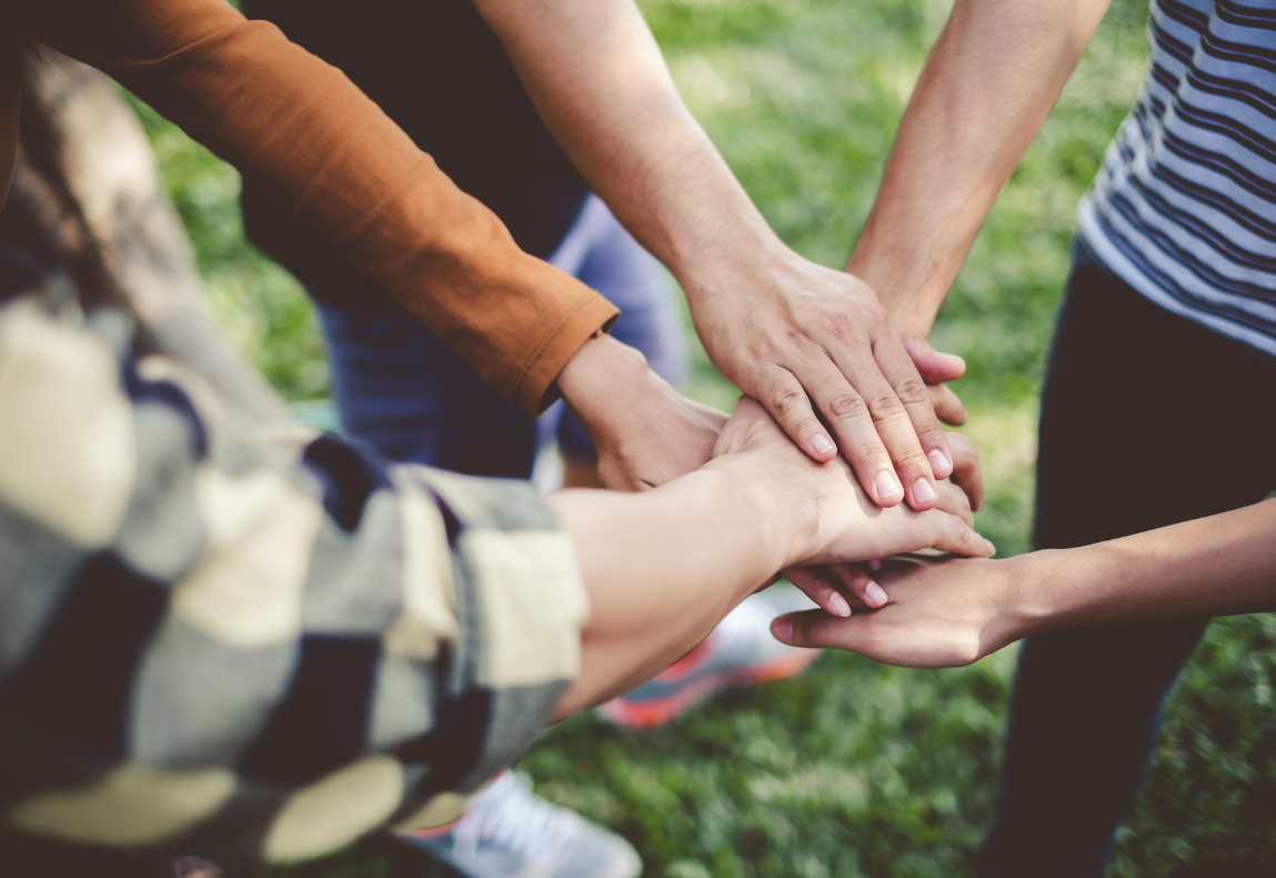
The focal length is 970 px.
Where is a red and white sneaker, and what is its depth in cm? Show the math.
Position in the image: (720, 661)
Endpoints: (615, 722), (814, 605)
Apparent size = √((814 - 615)² + (722 - 605)²) = 231 px
Real size ≈ 22.0 cm
Depth = focal length · real size / apparent size = 970 · 22.0 / 231 = 92.4 cm
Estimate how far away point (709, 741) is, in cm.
89.9
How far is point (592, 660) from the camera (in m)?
0.377
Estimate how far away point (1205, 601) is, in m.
0.492
